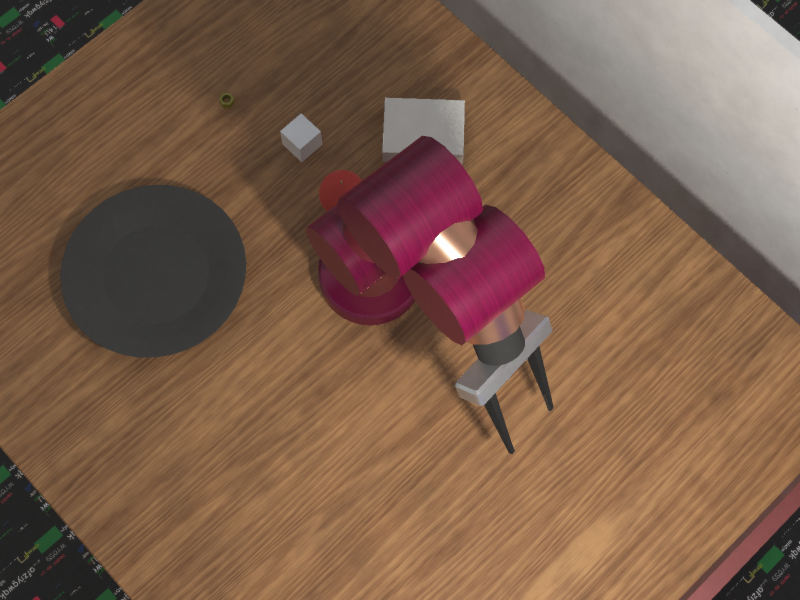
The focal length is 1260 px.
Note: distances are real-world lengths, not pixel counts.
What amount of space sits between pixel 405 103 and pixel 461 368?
1.315ft

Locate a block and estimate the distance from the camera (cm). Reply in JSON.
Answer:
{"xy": [301, 137], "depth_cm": 180.1}

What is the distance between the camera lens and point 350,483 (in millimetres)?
1673

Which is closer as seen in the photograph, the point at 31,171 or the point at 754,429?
the point at 754,429

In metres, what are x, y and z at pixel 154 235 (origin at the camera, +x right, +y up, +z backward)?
(-0.349, 0.092, -1.789)

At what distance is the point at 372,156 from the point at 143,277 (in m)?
0.372

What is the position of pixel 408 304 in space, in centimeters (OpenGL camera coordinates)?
(1.2, -0.6, -173.2)

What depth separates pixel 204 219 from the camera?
1.788 m

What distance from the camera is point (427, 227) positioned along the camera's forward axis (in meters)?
1.349

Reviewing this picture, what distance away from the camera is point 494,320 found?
1.415 metres

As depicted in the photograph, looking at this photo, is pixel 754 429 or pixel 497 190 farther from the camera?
pixel 497 190

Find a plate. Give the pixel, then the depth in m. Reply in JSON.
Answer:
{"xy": [153, 271], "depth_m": 1.771}

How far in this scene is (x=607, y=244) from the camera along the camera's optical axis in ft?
5.874

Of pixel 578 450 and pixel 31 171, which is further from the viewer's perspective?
pixel 31 171

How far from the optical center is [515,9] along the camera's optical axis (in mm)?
2030

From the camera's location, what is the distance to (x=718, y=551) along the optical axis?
1.643m

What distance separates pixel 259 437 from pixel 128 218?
373mm

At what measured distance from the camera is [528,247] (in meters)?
1.385
